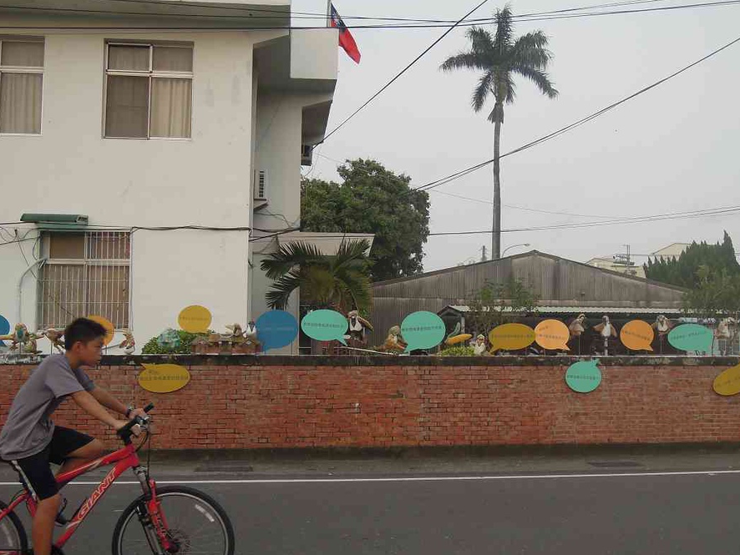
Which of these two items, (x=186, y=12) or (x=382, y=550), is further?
(x=186, y=12)

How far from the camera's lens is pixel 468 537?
693 cm

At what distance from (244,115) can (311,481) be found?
23.9 ft

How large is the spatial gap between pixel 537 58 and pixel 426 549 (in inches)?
1350

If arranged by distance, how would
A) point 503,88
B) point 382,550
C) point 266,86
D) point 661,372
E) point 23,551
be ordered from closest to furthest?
point 23,551, point 382,550, point 661,372, point 266,86, point 503,88

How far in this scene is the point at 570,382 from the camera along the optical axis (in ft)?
41.1

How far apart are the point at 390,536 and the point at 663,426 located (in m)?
7.25

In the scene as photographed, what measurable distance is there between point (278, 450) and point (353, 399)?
4.28ft

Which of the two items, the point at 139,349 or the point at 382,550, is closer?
the point at 382,550

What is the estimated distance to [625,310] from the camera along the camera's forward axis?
30136mm

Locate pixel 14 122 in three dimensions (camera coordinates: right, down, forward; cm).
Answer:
(-622, -272, 1437)

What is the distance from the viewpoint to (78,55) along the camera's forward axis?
1439 centimetres

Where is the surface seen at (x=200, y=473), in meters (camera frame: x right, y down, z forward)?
(-2.18, 2.53, 10.52)

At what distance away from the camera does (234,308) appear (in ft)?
46.9

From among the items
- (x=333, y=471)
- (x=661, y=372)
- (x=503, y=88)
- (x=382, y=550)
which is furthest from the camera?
(x=503, y=88)

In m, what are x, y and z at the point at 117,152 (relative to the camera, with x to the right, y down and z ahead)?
(-4.43, -2.20, 14.34)

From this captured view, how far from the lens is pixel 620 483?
9702mm

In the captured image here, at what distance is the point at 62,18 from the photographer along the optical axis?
1430cm

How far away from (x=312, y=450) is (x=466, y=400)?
2.42m

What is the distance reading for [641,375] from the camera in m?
12.8

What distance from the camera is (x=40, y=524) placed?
505 centimetres

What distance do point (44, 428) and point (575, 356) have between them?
354 inches

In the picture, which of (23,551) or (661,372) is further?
(661,372)
